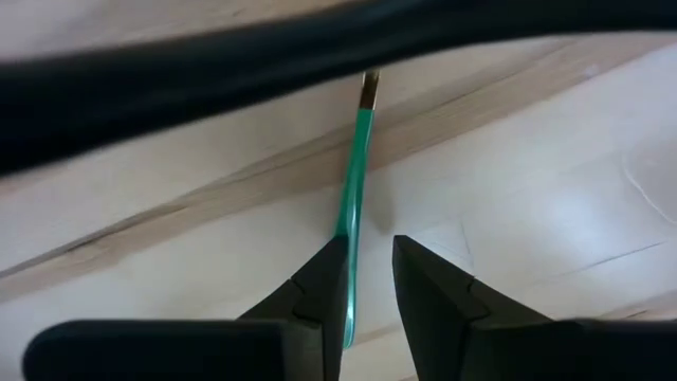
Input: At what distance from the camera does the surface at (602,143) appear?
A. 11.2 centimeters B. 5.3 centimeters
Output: A. 11.2 centimeters
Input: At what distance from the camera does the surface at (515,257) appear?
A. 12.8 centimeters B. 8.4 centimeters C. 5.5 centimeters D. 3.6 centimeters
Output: A. 12.8 centimeters
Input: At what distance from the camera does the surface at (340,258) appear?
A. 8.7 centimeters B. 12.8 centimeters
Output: A. 8.7 centimeters
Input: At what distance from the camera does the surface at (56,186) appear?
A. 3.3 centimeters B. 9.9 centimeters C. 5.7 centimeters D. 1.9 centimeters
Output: B. 9.9 centimeters
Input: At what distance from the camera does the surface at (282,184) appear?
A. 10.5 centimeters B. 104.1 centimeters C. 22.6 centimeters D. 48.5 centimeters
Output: A. 10.5 centimeters
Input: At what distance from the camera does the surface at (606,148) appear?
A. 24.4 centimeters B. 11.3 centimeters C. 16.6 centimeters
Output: B. 11.3 centimeters
